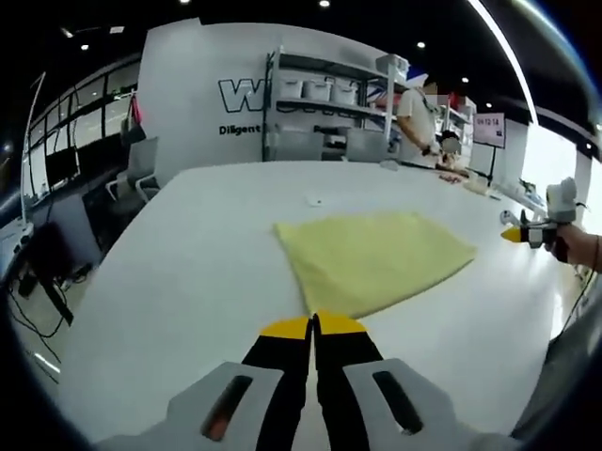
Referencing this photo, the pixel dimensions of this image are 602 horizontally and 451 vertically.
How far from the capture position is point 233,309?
0.652 feet

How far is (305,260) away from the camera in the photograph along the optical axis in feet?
0.92

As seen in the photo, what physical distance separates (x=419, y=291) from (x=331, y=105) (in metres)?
2.25

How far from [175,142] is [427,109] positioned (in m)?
2.70

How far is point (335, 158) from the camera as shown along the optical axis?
204.5 cm

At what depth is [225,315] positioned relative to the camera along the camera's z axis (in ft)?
0.62

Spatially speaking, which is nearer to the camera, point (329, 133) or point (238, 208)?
point (238, 208)

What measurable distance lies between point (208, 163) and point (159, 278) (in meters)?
2.44

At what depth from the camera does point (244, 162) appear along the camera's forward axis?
8.038 feet

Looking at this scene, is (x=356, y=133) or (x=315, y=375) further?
(x=356, y=133)

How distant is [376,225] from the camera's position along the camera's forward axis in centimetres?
39.3

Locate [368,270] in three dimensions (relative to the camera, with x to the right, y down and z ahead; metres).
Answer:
(0.087, 0.063, 0.266)

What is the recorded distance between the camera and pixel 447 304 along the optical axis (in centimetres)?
20.3

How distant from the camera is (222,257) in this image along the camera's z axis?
0.28 metres

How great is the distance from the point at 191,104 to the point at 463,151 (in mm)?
5222

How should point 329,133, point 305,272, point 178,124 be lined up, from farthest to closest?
1. point 329,133
2. point 178,124
3. point 305,272

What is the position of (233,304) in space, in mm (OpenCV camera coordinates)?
(-82, 91, 205)

